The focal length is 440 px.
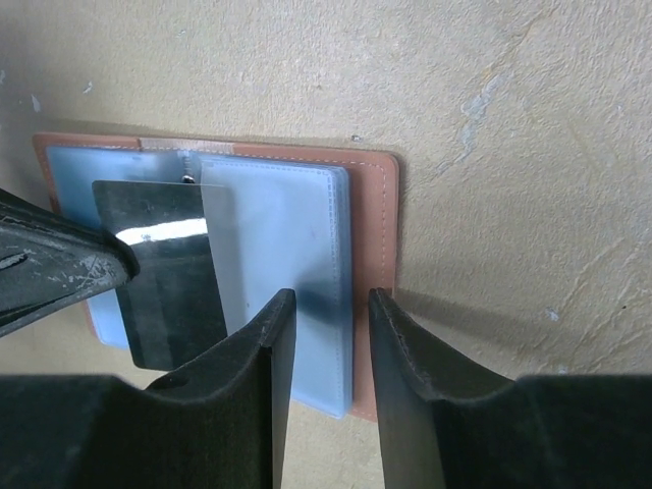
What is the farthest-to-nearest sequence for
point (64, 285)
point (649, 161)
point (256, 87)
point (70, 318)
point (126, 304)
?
point (70, 318) > point (126, 304) > point (64, 285) > point (256, 87) > point (649, 161)

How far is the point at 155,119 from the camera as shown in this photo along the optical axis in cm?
17.0

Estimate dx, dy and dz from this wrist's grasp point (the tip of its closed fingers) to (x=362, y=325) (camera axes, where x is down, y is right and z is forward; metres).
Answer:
(0.011, 0.011, 0.008)

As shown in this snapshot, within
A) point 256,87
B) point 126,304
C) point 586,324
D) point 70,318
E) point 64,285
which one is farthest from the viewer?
point 70,318

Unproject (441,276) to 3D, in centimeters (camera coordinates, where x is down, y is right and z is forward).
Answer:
(1.0, 3.7, 14.0)

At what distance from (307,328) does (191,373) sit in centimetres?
8.0

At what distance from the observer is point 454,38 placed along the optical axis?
11.4 centimetres

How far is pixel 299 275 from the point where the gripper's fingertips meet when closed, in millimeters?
13

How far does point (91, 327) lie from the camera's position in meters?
0.239

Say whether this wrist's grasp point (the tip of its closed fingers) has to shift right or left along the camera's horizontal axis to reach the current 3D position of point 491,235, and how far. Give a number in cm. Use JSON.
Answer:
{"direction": "right", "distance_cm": 4.7}

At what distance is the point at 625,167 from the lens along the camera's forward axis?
0.107 m

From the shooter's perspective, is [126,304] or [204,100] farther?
[126,304]

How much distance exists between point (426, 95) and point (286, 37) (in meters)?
0.047

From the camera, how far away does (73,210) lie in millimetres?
190

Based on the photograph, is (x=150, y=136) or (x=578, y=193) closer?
(x=578, y=193)

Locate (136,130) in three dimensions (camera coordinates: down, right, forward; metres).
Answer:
(-0.045, -0.075, 0.176)

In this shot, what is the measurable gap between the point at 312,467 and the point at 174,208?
13.3 centimetres

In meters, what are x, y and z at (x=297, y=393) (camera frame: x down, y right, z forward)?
(0.058, -0.011, 0.171)

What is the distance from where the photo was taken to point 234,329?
0.566ft

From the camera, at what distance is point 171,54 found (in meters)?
0.156

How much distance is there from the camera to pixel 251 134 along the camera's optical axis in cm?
15.3

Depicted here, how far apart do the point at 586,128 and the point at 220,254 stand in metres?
0.120

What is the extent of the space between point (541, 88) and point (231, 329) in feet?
0.434

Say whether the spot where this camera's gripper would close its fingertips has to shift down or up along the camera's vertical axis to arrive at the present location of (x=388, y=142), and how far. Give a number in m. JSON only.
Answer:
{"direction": "up", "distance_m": 0.048}

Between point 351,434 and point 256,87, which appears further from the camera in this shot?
point 351,434

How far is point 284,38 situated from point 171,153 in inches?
2.31

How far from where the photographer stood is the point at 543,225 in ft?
0.397
